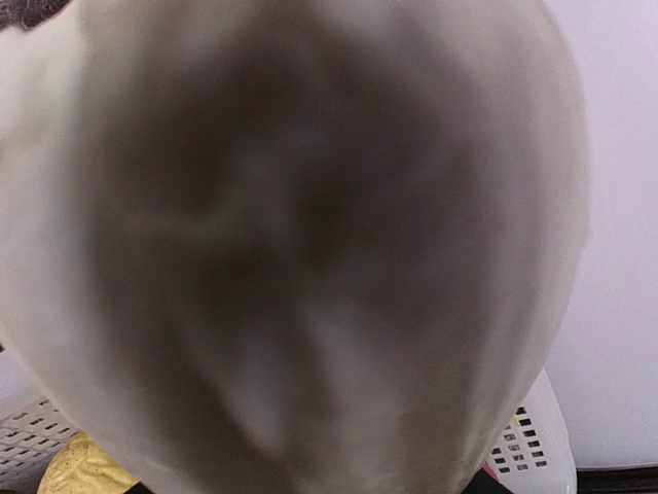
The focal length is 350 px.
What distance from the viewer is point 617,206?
7.45 inches

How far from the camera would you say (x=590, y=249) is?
218 mm

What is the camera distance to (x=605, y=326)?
0.236 metres

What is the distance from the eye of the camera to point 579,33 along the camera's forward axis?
0.494ft

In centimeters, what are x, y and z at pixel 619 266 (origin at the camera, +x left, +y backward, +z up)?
(-23.5, -20.6, -1.4)

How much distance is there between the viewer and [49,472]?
0.243 feet

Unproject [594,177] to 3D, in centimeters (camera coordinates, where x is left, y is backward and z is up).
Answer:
(-19.3, -19.2, 4.9)

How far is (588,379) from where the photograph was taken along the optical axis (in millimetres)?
269

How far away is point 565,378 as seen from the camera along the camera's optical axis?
0.287m

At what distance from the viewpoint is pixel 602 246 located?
21.0 centimetres

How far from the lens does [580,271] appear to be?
231 mm
